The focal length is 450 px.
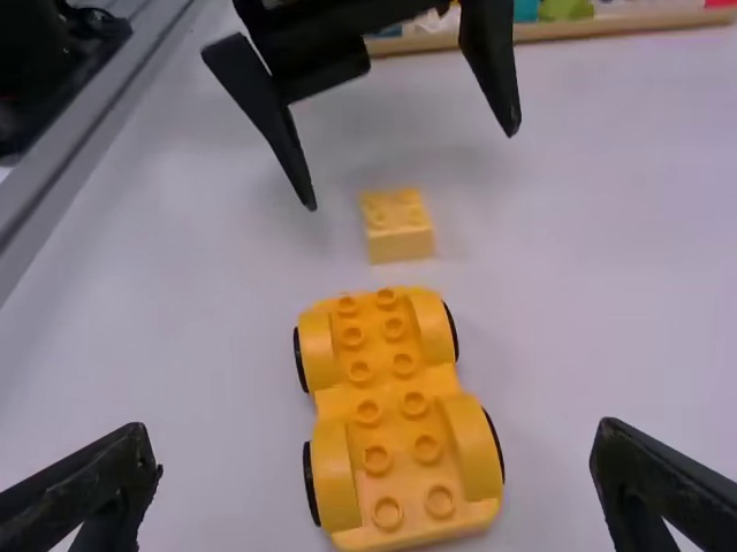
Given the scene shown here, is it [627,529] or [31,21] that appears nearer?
[627,529]

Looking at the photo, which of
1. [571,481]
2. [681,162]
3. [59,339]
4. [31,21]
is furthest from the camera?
[31,21]

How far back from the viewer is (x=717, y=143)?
0.276 meters

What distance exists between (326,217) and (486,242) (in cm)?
9.0

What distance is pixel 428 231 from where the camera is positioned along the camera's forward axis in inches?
8.53

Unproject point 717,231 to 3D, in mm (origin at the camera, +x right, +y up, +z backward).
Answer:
(176, 25, -226)

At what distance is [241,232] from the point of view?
257 millimetres

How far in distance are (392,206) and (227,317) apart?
0.097 m

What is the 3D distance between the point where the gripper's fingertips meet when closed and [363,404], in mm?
58

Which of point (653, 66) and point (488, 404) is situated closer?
point (488, 404)

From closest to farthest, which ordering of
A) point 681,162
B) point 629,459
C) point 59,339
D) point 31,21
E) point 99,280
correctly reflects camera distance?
point 629,459, point 59,339, point 99,280, point 681,162, point 31,21

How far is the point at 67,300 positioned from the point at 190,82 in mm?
258

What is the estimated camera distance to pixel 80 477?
0.072 m

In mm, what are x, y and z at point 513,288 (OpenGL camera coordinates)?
(67, -3, -213)

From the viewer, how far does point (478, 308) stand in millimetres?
206

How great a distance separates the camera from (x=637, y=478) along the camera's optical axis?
0.257 feet

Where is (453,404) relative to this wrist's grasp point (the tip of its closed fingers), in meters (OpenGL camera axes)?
(0.026, -0.005, -0.053)

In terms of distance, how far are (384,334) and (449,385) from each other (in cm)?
3.1

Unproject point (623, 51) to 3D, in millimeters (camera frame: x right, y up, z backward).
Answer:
(212, 193, -373)

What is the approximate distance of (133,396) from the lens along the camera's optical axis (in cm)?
19.1

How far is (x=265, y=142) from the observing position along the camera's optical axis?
32.3 centimetres

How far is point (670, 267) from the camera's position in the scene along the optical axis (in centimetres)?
21.3

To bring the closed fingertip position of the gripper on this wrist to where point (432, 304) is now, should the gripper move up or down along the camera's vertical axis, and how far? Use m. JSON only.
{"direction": "up", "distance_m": 0.026}

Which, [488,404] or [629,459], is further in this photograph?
[488,404]

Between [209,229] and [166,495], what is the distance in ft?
0.487

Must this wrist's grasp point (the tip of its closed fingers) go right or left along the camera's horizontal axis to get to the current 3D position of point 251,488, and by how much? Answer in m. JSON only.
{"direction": "left", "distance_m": 0.043}

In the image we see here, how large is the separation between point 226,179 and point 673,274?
0.849 feet
